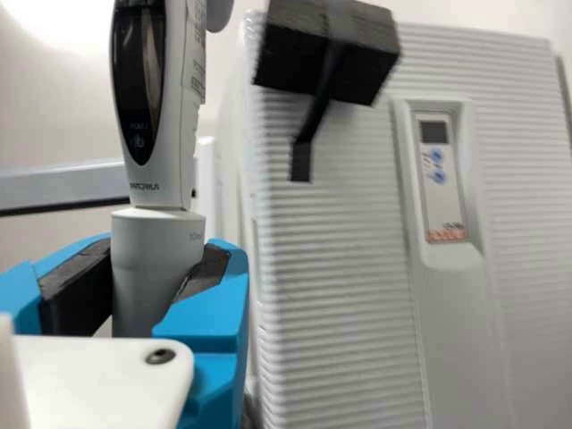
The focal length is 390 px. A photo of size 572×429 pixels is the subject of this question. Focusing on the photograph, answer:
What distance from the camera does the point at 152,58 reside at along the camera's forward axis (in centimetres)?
10.3

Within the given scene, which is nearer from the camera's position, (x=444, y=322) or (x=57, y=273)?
(x=57, y=273)

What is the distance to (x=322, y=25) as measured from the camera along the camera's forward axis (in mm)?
275

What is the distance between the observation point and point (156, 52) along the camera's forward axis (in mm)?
103

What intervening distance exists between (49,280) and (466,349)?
13.31 inches

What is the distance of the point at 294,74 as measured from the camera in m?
0.30

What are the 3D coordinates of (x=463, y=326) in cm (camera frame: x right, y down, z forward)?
(15.4, 9.7, 34.1)

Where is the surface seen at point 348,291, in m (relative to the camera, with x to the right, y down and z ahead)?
(0.052, 0.064, 0.325)

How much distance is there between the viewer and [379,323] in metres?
0.33

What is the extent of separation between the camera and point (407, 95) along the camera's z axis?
0.37 meters

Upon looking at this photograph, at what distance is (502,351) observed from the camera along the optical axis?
0.35m

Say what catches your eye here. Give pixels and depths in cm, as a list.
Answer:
- pipette (155, 115): 10.6 cm

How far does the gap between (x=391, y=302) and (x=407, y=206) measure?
0.09m

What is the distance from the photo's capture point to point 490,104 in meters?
0.39

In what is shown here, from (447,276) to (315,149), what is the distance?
0.16m

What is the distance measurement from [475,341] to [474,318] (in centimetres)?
2.0

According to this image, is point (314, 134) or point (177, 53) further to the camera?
point (314, 134)

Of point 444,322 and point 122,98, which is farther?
point 444,322
